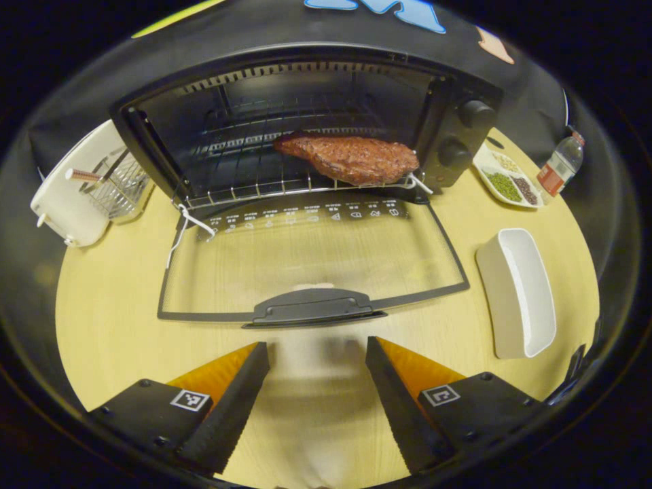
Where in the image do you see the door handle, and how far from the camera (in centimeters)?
(310, 307), 17.3 centimeters

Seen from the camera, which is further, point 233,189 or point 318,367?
point 233,189

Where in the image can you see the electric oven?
[296, 129]

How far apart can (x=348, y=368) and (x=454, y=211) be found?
0.243m

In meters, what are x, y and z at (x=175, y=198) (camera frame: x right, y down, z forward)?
(-0.171, -0.061, 0.200)

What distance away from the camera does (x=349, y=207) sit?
24.8 centimetres

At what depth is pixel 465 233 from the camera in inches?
9.11

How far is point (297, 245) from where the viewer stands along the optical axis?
0.736 feet

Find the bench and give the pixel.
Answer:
[106,326]

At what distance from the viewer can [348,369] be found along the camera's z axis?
0.533 feet

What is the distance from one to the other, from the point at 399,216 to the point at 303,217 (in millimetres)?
111

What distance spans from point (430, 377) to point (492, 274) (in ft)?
0.520

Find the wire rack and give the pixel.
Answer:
[236,183]

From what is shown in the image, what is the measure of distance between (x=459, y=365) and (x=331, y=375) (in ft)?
0.432

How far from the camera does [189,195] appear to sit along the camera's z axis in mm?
212

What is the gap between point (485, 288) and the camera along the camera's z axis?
0.189 meters

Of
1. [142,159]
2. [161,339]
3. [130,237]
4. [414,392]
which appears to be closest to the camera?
[414,392]

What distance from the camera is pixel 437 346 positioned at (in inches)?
6.67

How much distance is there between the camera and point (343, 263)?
0.214 meters

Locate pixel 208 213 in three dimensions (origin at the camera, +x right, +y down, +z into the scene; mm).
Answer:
(-145, -45, 240)

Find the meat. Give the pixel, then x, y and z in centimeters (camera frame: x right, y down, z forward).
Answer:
(351, 158), at (2.3, -8.5, 17.4)
